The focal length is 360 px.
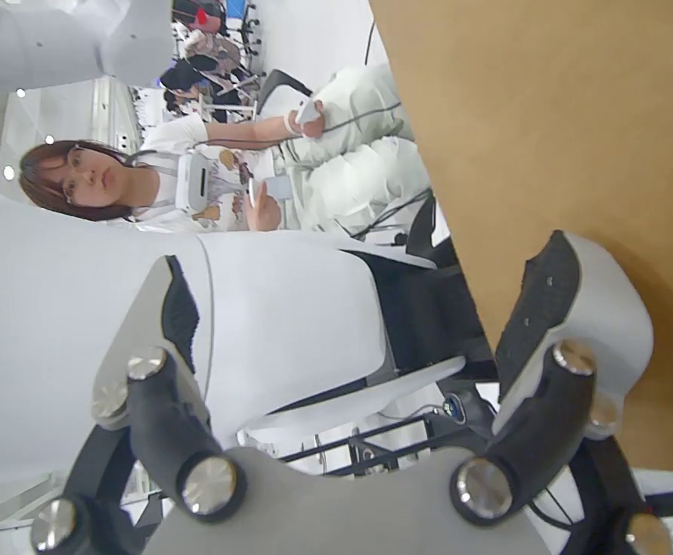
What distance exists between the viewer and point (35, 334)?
0.260 m

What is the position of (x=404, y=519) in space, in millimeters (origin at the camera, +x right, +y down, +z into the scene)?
(10, 36, 56)

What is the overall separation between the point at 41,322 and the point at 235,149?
918 millimetres

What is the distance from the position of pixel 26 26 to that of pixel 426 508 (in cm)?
57.5

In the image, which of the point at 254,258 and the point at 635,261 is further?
the point at 254,258

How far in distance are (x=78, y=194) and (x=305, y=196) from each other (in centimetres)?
52.2

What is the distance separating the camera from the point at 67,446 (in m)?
0.279

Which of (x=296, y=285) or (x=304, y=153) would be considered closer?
(x=296, y=285)

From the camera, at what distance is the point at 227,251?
37.2cm

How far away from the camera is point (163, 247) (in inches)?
13.72

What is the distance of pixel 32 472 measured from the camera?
280mm

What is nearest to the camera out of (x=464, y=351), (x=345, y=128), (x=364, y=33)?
(x=464, y=351)

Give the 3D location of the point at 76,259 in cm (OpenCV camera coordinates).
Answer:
(-20.9, -1.4, 29.3)

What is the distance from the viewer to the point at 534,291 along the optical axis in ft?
0.294

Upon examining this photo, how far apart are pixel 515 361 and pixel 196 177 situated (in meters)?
1.008

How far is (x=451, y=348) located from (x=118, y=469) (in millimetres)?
656

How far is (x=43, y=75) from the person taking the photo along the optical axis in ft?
1.345

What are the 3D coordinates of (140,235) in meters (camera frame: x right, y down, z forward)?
(-0.191, -0.040, 0.353)

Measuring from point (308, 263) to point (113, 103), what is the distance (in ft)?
17.287

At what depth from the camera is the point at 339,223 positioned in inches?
37.51

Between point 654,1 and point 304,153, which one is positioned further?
point 304,153

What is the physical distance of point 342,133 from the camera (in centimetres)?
88.4

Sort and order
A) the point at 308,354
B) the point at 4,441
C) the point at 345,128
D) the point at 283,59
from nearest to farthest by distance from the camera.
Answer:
the point at 4,441 < the point at 308,354 < the point at 345,128 < the point at 283,59
